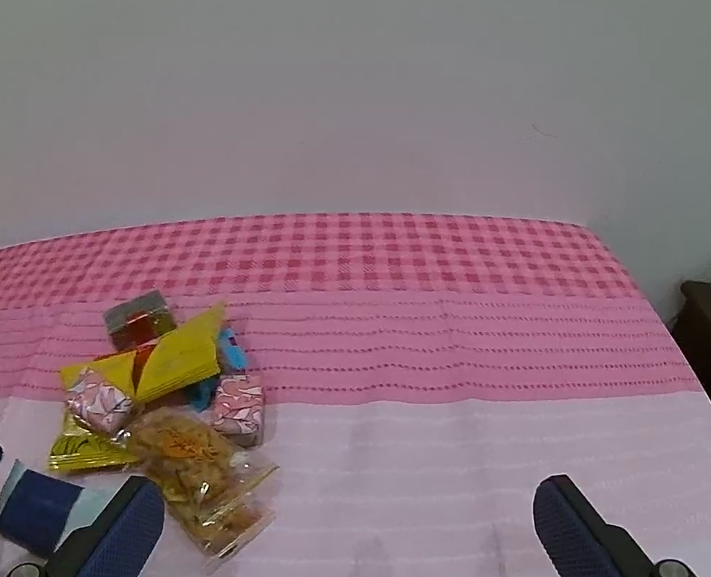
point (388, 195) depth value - 0.540 metres
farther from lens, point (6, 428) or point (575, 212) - point (575, 212)
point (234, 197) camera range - 0.533 metres
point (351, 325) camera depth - 0.378 metres
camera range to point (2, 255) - 0.516 metres
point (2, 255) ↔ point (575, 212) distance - 0.837 metres
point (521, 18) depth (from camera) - 0.411 metres
